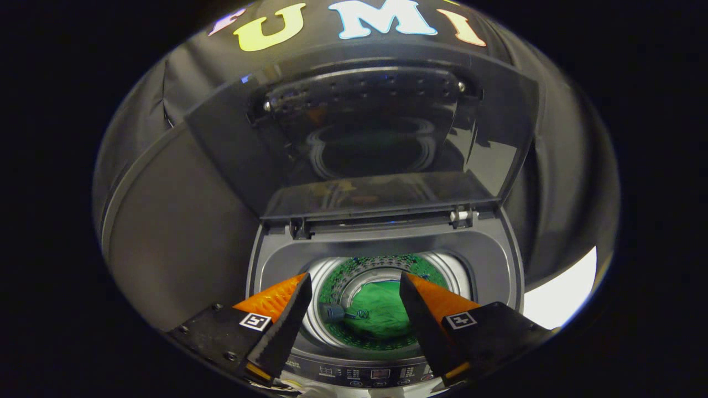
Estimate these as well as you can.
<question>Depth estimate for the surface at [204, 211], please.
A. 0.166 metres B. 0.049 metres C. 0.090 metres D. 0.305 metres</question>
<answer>A. 0.166 metres</answer>
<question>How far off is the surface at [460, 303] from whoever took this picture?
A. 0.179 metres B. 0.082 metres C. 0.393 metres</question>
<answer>B. 0.082 metres</answer>
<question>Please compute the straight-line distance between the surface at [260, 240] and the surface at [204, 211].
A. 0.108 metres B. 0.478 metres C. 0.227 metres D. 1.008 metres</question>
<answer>A. 0.108 metres</answer>
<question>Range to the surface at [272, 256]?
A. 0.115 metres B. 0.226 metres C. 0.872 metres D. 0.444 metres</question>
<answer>B. 0.226 metres</answer>
